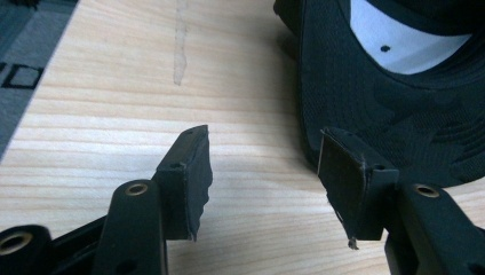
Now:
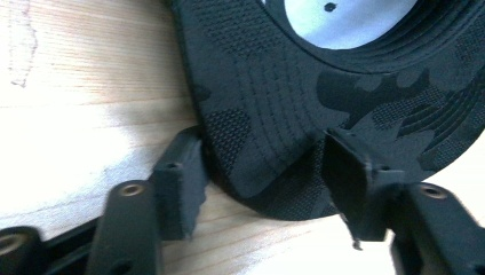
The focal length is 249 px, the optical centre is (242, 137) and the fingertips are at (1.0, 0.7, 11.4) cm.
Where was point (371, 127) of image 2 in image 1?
[410, 128]
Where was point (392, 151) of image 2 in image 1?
[426, 154]
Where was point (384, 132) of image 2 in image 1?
[421, 135]
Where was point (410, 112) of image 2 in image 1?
[443, 125]
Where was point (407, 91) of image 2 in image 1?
[443, 107]
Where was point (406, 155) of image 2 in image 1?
[437, 160]
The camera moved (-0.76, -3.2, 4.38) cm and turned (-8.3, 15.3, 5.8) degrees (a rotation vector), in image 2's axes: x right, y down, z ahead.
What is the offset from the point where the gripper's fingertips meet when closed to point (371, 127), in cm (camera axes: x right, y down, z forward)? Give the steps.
In image 1: (410, 128)
Lens distortion: small
Corrected for the turn = (410, 128) rotated by (8.3, -15.3, -5.8) degrees = (325, 83)
Shift in x = 325 − 371 = -46 px
Pixels from centre = 325 − 242 = 83 px
Depth = (focal length × move right − pixels from centre × move ahead) ÷ shift = (249 × (-0.76) − 83 × 4.38) ÷ (-46) = (-189.24 − 363.54) ÷ (-46) = -552.78 ÷ (-46) = 12.0 cm
Right of the camera = (x − centre x) × depth ÷ focal length = (371 − 242) × 12.0 ÷ 249 = 6.2 cm
Down from the camera = (y − centre y) × depth ÷ focal length = (127 − 137) × 12.0 ÷ 249 = -0.5 cm
From the fingertips = (right, down, depth) − fingertips = (6.2, -0.5, 12.0) − (1.0, 0.7, 11.4) = (5.2, -1.2, 0.6) cm
Between the fingers? no
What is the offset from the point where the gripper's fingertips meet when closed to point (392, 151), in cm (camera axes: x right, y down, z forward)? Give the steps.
In image 1: (426, 154)
Lens distortion: small
Corrected for the turn = (426, 154) rotated by (8.3, -15.3, -5.8) degrees = (338, 105)
Shift in x = 338 − 392 = -54 px
Pixels from centre = 338 − 242 = 96 px
Depth = (focal length × move right − pixels from centre × move ahead) ÷ shift = (249 × (-0.76) − 96 × 4.38) ÷ (-54) = (-189.24 − 420.48) ÷ (-54) = -609.72 ÷ (-54) = 11.3 cm
Right of the camera = (x − centre x) × depth ÷ focal length = (392 − 242) × 11.3 ÷ 249 = 6.8 cm
Down from the camera = (y − centre y) × depth ÷ focal length = (151 − 137) × 11.3 ÷ 249 = 0.6 cm
From the fingertips = (right, down, depth) − fingertips = (6.8, 0.6, 11.3) − (1.0, 0.7, 11.4) = (5.8, -0.1, -0.1) cm
Between the fingers? no
